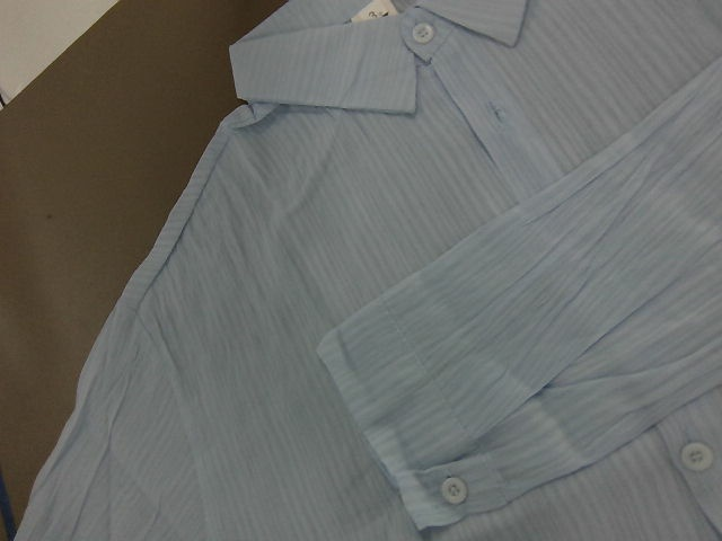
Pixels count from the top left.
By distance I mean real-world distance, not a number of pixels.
Input: Please estimate how far the point at (54,306) lies from the point at (607,29). A rough figure will do. Write numbers in words.
Output: Thirty-nine centimetres
Input: How far are the point at (124,85) and the point at (355,343) from each other? A rough figure will do. Write numbers in words.
Output: Twenty-six centimetres
Input: How far away from the viewer does the point at (531,401) sit? A rough figure will do. Write numbers in words.
Output: Twenty-five centimetres
Input: Estimate how far the point at (670,452) lies from the point at (531,401) in the physical scene. A rough figure will do. Write numbers in words.
Output: Six centimetres
Input: distance from camera to the point at (54,306)? A rough figure will do. Write numbers in words.
Output: Thirty-seven centimetres
